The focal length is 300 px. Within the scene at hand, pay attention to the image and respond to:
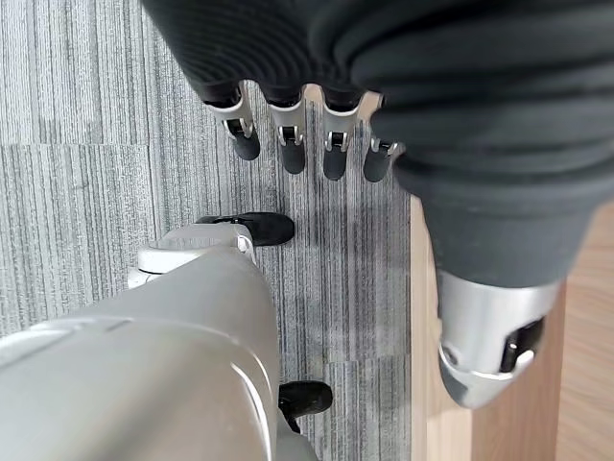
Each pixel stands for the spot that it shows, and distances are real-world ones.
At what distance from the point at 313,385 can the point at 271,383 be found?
53.9 centimetres

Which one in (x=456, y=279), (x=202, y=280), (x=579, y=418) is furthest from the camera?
(x=579, y=418)

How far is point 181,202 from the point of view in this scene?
560 millimetres

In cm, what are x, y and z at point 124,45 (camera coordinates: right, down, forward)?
(-33.0, -35.0, 52.2)

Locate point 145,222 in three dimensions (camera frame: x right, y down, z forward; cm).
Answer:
(-31.1, -4.5, 55.5)

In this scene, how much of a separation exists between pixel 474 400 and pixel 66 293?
2.235 feet

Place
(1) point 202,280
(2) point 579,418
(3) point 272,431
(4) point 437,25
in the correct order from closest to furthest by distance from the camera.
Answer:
1. (4) point 437,25
2. (3) point 272,431
3. (1) point 202,280
4. (2) point 579,418

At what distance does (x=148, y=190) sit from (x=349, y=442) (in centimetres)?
66.2

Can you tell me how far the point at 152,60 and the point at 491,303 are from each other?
0.661 m

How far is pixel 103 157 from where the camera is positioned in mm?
535

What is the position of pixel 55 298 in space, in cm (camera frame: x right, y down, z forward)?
(-47.1, 9.4, 54.6)

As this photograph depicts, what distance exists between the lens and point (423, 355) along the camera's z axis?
0.631 meters

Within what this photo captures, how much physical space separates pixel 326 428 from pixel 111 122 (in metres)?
0.730

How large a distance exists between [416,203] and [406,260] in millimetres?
123

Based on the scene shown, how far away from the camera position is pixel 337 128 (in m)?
0.154

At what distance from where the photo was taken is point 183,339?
106 millimetres

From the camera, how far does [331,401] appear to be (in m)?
0.624

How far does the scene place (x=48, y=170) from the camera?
1.726ft

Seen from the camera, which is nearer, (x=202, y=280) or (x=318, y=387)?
(x=202, y=280)

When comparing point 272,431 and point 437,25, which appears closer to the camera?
point 437,25

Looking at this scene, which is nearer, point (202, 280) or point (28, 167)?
point (202, 280)

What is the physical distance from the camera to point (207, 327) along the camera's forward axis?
11.8cm

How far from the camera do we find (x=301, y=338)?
61.6cm
